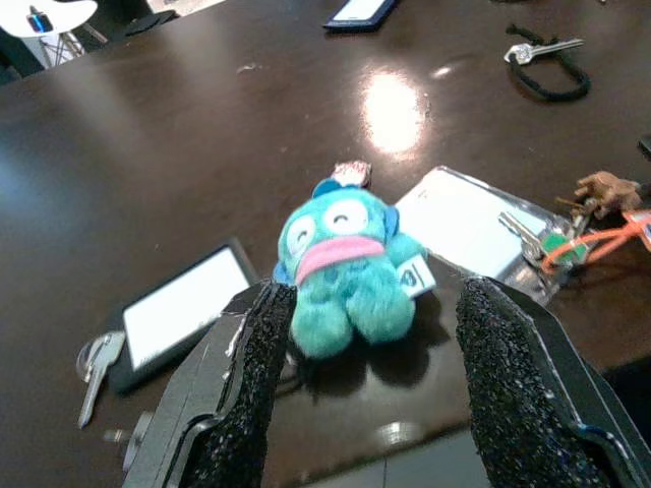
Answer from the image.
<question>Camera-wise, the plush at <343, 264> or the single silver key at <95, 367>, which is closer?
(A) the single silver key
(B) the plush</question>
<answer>B</answer>
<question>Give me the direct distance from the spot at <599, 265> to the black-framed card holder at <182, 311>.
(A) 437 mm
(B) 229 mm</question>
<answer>B</answer>
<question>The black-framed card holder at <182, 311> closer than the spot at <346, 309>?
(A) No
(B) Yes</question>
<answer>A</answer>
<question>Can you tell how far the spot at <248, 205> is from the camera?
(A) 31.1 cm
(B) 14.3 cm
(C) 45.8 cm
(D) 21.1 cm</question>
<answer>A</answer>
